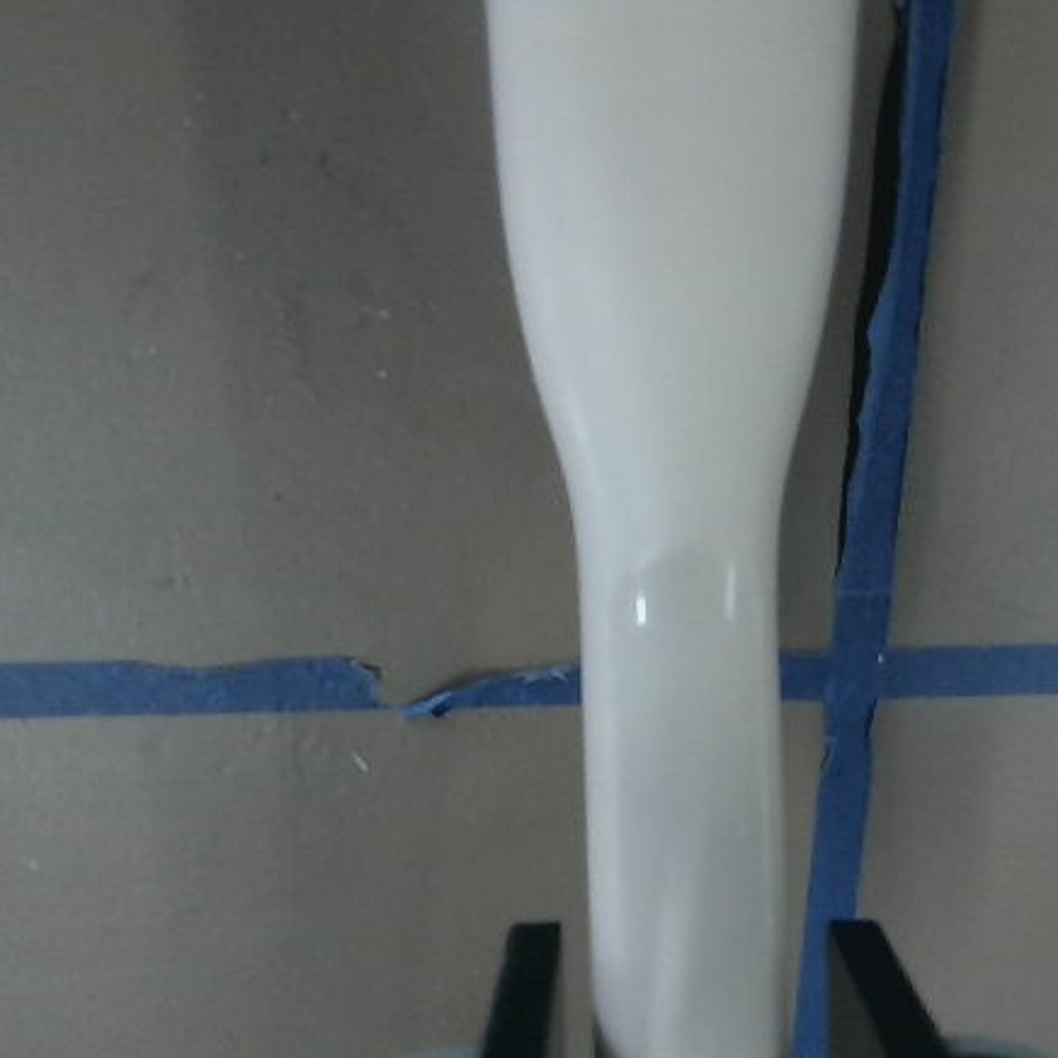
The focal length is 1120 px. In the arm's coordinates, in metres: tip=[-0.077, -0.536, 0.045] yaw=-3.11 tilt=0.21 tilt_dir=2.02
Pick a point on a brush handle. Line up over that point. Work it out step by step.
Brush handle: at (673, 132)
Going straight down, the gripper lands at: (696, 996)
Gap right in the picture ≈ -0.005 m
Gap up in the picture ≈ 0.113 m
Picture right, in the arm's axes = (cos(yaw), sin(yaw)) = (cos(-3.11), sin(-3.11)) = (-1.000, -0.032)
Picture up, in the arm's axes = (-sin(yaw), cos(yaw)) = (0.032, -1.000)
Move = gap right × picture right + gap up × picture up = -0.005 × (-1.000, -0.032) + 0.113 × (0.032, -1.000) = (0.009, -0.113) m
Target = tip + move = (-0.077, -0.536) + (0.009, -0.113) = (-0.068, -0.649) m
Distance to move = √(0.009² + (-0.113)²) = 0.113 m
Lined up to begin with (within 0.02 m)? 0.113 ≥ 0.02, so no
